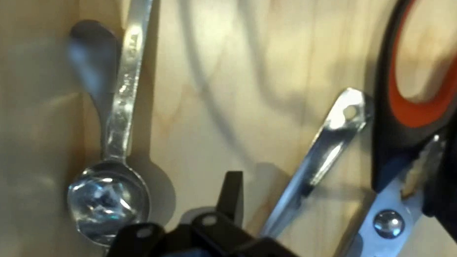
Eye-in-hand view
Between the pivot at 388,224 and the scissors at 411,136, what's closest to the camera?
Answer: scissors
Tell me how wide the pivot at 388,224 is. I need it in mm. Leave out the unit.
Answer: 15
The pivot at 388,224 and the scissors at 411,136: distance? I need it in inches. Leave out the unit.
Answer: 2.0
